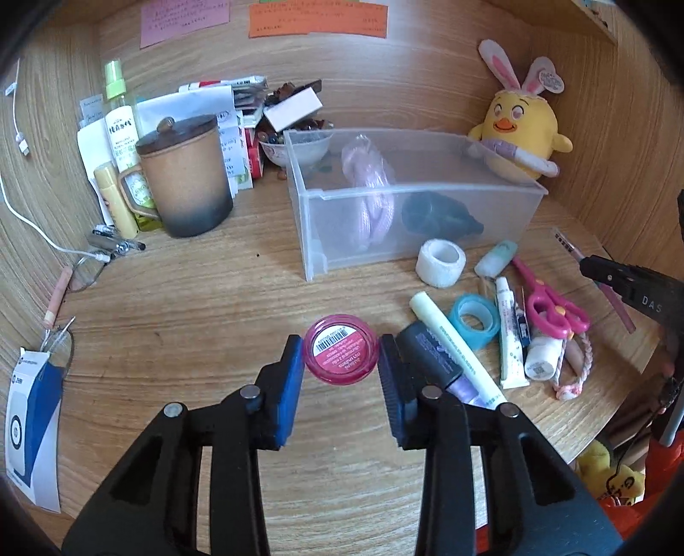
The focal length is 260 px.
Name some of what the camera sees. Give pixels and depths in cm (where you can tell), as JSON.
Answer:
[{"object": "black-capped purple tube", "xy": [431, 356], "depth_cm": 13.9}, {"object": "clear plastic storage bin", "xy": [410, 239]}, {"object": "wooden bench", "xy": [179, 307], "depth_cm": 18.7}]

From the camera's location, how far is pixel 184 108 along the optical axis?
20.3 cm

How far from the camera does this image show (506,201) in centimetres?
20.5

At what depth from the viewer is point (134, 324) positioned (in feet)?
0.560

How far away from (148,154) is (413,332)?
25.9 cm

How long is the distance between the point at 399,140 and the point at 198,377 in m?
0.331

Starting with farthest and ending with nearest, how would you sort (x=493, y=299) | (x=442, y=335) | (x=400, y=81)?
(x=400, y=81) > (x=493, y=299) > (x=442, y=335)

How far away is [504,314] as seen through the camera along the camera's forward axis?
0.164 metres

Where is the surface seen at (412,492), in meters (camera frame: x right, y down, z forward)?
(0.039, 0.118, 0.103)

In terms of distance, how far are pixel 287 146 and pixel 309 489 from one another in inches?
10.48

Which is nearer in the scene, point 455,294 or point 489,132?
point 455,294

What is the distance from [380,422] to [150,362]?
166mm

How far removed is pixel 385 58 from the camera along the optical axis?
31.1 centimetres

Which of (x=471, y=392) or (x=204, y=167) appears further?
(x=204, y=167)

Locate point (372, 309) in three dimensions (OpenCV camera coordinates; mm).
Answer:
(23, 24, 194)

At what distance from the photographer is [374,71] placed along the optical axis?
327 millimetres

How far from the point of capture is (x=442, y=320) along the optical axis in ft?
0.550

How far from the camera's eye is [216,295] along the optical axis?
0.198 m
